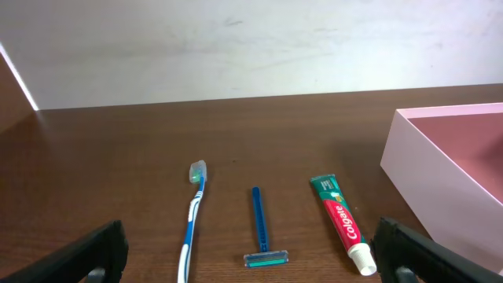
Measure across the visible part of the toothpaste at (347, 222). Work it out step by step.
True size: about 2.2 cm
Edge pixels: (336, 229), (354, 219)
Apparent size = sqrt((354 - 336)^2 + (229 - 219)^2) = 21 px
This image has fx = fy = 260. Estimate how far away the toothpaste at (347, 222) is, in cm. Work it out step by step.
Distance = focal length * true size / apparent size = 260 * 2.2 / 21 = 27.2 cm
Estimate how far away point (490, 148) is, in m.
0.37
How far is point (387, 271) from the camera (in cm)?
8.7
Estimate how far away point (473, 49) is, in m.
0.57
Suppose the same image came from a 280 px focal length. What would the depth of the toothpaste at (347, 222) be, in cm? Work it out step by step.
Distance = focal length * true size / apparent size = 280 * 2.2 / 21 = 29.3 cm
